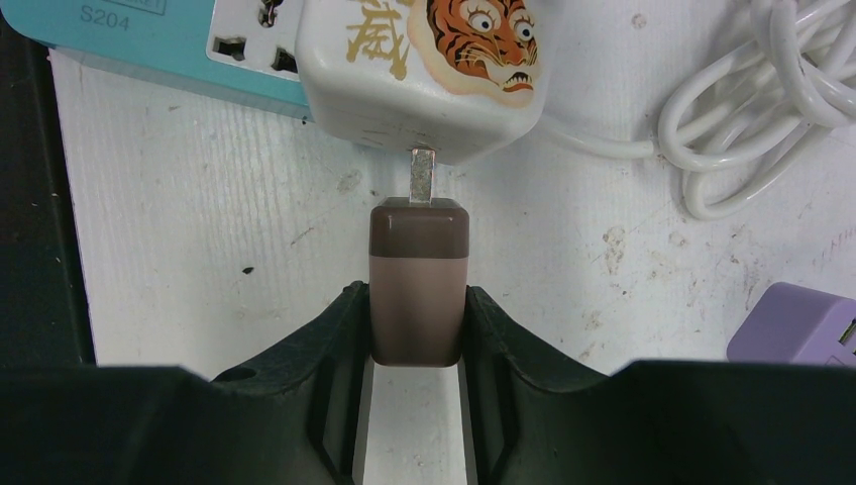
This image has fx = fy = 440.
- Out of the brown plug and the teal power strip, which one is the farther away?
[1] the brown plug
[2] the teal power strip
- [2] the teal power strip
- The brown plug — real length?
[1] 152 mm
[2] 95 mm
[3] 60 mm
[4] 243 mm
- [3] 60 mm
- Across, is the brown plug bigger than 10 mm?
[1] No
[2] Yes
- [2] Yes
